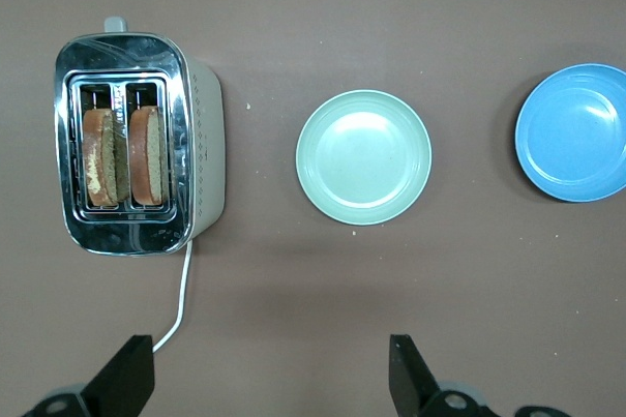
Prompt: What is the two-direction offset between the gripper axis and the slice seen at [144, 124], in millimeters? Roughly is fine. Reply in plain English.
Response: The alignment correction needed for the slice seen at [144, 124] in the gripper's frame is 146 millimeters to the left and 109 millimeters up.

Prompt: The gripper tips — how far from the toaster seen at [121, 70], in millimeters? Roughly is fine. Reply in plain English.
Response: The gap between the jaw tips and the toaster is about 373 millimeters.

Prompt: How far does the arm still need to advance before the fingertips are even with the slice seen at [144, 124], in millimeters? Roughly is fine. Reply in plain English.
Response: The approach-axis offset between the TCP and the slice seen at [144, 124] is 249 millimeters.

